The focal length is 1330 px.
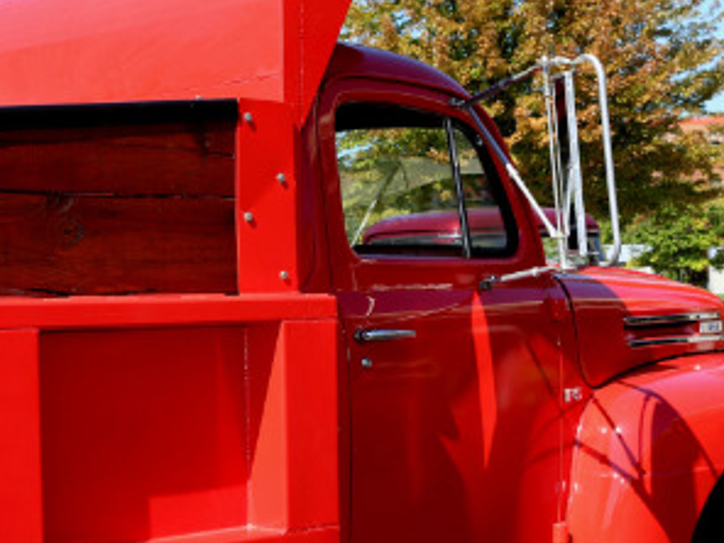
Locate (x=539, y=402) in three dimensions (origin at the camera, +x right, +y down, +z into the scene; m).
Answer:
(0.52, 0.39, 3.91)

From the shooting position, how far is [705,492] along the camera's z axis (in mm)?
4114

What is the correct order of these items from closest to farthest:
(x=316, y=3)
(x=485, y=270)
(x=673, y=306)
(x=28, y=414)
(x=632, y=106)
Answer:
(x=28, y=414)
(x=316, y=3)
(x=485, y=270)
(x=673, y=306)
(x=632, y=106)

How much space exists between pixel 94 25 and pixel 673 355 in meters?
2.35

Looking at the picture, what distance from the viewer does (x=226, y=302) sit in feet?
9.21

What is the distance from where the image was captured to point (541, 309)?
13.2 feet

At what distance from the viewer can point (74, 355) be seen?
2614 mm

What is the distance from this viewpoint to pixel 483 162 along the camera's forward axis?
13.5ft

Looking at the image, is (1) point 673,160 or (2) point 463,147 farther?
(1) point 673,160

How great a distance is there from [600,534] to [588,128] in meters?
16.5

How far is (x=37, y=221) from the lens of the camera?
267 centimetres

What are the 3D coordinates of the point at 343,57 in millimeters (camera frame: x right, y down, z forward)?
(-50, -578, 3626)

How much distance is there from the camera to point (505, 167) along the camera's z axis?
4153 millimetres

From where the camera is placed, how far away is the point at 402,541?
343cm

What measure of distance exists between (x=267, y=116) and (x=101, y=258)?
0.54 metres

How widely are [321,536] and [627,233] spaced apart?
3764cm

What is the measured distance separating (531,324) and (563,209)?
477 mm

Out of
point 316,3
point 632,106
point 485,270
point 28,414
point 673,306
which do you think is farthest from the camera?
point 632,106

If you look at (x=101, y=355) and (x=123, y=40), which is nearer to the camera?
(x=101, y=355)

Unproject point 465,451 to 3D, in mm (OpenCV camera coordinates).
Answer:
(287, 496, 3636)

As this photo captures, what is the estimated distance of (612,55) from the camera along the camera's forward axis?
2047cm

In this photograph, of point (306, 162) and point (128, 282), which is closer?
point (128, 282)

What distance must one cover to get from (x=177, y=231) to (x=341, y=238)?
0.65 metres
